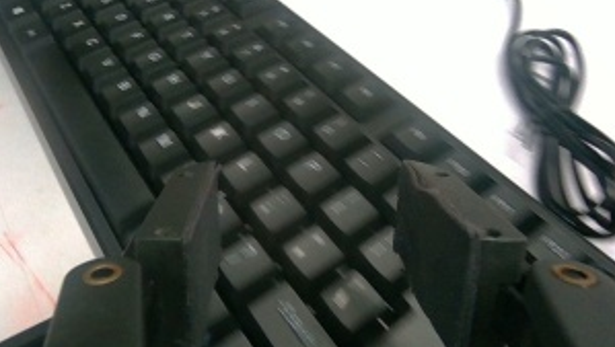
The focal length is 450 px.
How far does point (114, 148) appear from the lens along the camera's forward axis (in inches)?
6.44

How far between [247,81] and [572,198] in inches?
5.33

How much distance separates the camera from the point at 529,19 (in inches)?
10.12

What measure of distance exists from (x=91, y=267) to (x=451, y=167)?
12.5 cm

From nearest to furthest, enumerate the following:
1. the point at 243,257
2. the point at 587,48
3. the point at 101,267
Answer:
the point at 101,267
the point at 243,257
the point at 587,48

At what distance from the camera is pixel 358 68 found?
0.193 m

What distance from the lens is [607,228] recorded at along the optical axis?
0.520 feet

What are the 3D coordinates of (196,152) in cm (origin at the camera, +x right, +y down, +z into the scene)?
(-4.2, -0.8, 16.7)

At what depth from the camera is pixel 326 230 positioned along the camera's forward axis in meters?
0.147

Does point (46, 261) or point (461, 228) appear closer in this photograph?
point (461, 228)

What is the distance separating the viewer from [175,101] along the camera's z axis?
17.8 cm

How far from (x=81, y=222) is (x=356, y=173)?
0.346ft

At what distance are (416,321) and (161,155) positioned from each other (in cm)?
10.2

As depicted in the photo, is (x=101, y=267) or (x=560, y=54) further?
(x=560, y=54)

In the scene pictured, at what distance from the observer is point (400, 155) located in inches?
6.55

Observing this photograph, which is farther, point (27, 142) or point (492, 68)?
point (492, 68)

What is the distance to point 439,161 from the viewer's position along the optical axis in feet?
0.529

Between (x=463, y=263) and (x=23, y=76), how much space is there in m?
0.203

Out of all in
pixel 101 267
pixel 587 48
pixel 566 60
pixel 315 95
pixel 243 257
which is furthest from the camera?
pixel 587 48

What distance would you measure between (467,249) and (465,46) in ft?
0.628

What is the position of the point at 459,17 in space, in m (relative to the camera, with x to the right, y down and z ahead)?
(0.084, -0.087, 0.255)

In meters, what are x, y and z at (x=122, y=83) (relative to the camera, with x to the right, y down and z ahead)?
(-0.079, -0.038, 0.183)

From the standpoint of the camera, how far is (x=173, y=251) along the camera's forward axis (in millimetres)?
70
